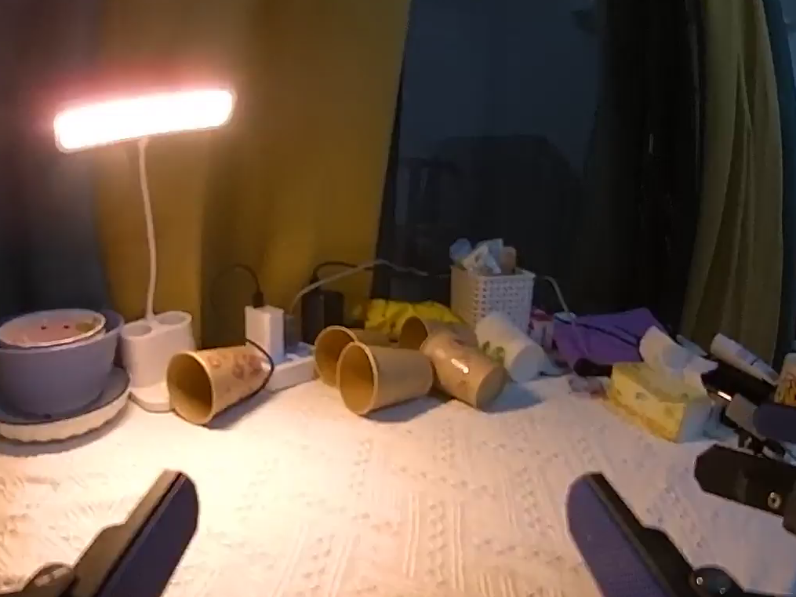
Hey, how wide's the tan paper cup at pixel [375, 376] in centimeters? Round it. Spell it out.
six centimetres
Quick question, how long is the tan paper cup at pixel [375, 376] in centimeters? Round it. Spell it out.
ten centimetres
Which lies at the greater depth: the white plate at pixel [13, 426] or the white basket?
the white basket
